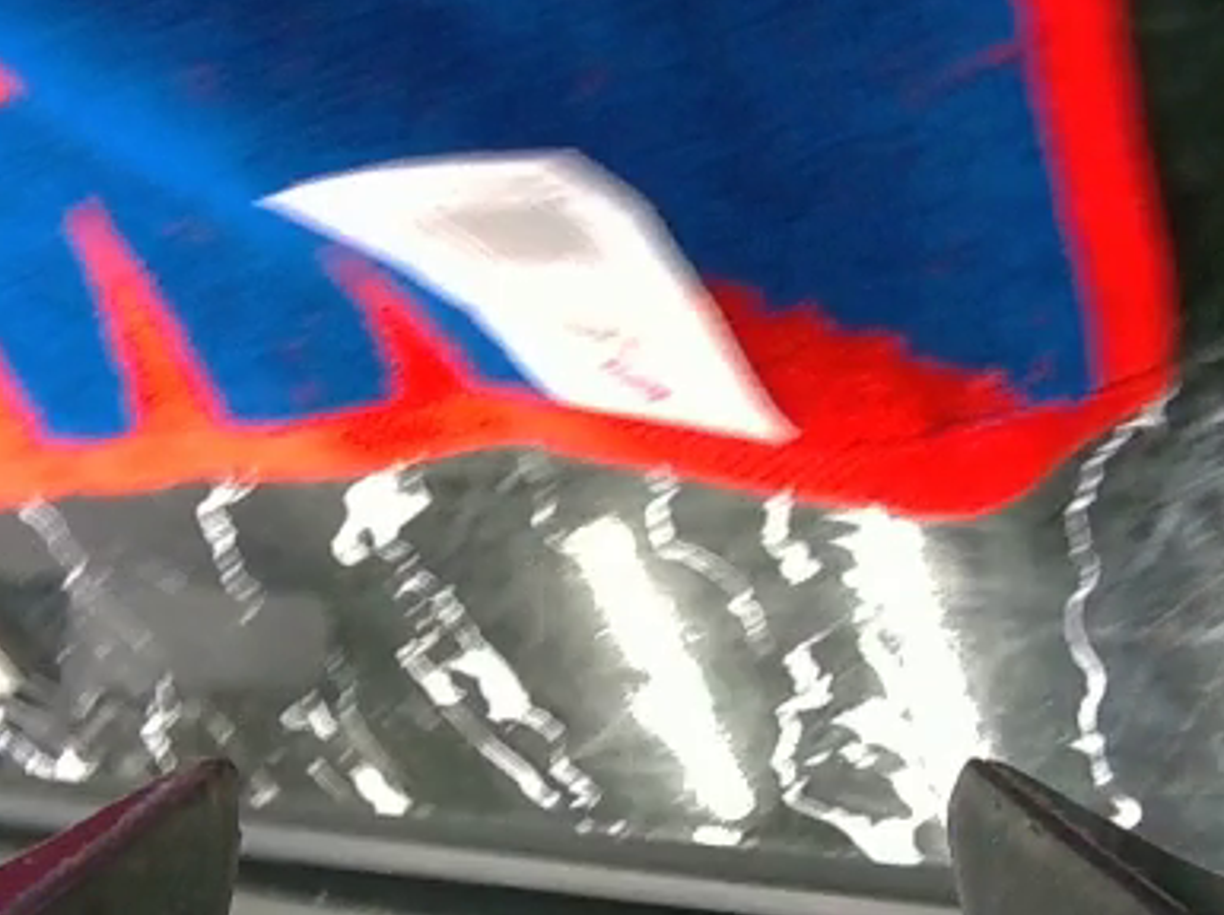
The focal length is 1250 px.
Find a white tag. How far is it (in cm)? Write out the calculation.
Position in the image: (564, 265)
Opposite edges: (397, 163), (789, 424)
Size in pixels = sqrt((789 - 397)^2 + (424 - 163)^2) = 471 px
Real size ≈ 5.3 cm
Depth = focal length * real size / size in pixels = 1250 * 5.3 / 471 = 14.1 cm
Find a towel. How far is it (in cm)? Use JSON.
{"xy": [11, 179], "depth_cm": 16.2}
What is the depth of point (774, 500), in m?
0.158
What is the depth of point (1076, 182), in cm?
11.3
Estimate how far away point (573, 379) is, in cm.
15.1
